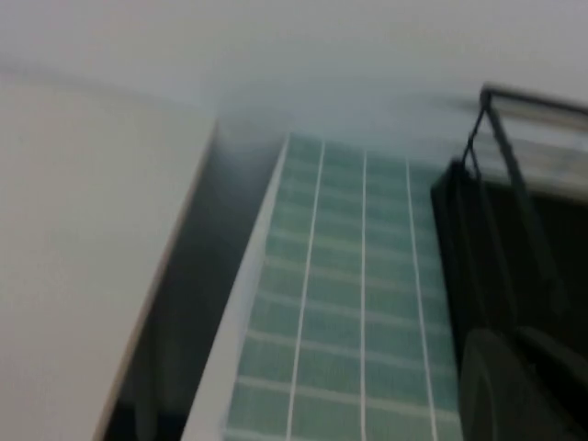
### How far off is the spot at pixel (294, 86) from the tiled table at (340, 304), in centimetres?
29.5 cm

### Determine whether the tiled table at (340, 304) is positioned at a distance of less than 86 cm from the camera.
Yep

### Guess how far the spot at pixel (410, 186) is from the lens. In centimetres, please.
66.1 cm

### What's the depth of the spot at pixel (294, 86) in this frame, in centimetres?
66.4 cm

